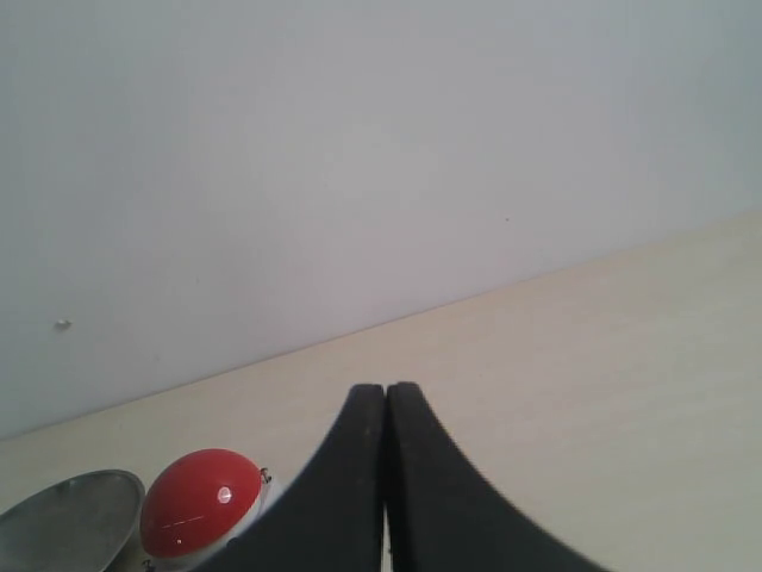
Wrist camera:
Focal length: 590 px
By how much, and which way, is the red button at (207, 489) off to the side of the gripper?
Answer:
It's 118 millimetres to the left.
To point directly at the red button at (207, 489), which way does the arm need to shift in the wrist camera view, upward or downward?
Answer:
Head down to aim at the red button at (207, 489).
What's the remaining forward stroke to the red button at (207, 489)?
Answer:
The red button at (207, 489) is 231 millimetres ahead.
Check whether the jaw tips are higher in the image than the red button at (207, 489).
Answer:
Yes.
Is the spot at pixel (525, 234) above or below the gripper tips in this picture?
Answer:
The spot at pixel (525, 234) appears above the gripper tips in the picture.
